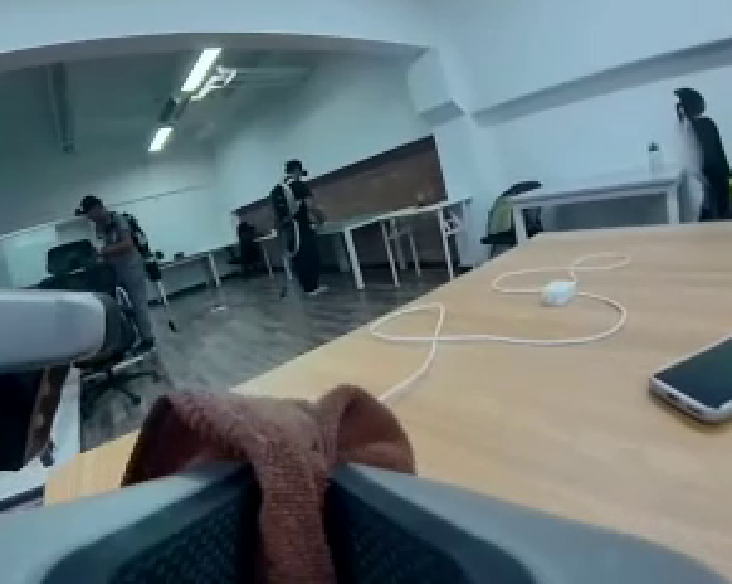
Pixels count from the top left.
- camera to point column 559, row 144 distance pls
[centimetres] Roughly is fine. Don't use digits.
- two hundred eighty-seven centimetres
- What's the range from the camera to point column 637, row 290 in centimetres? Roughly is fine. Don't use digits.
- fifty centimetres
- Which of the two, point column 650, row 252 or point column 184, row 91, is further from the camera?
- point column 184, row 91
